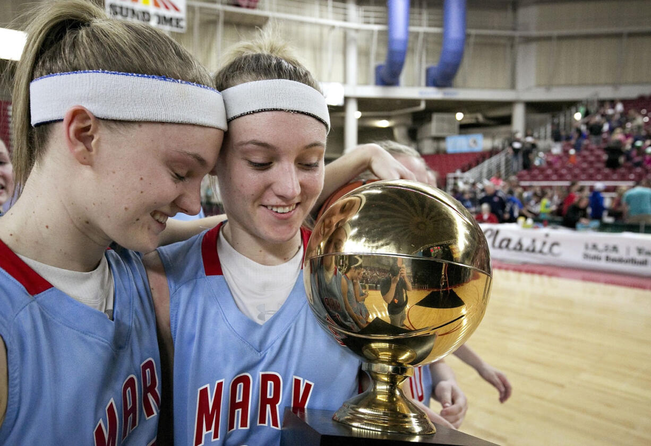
What's the distance to the gold basketball trophy from the camera position? Answer in cm.

The gold basketball trophy sits about 84.7 centimetres away.

What does the gold basketball trophy measure across? Answer in cm.

That'd be about 23.5 centimetres.

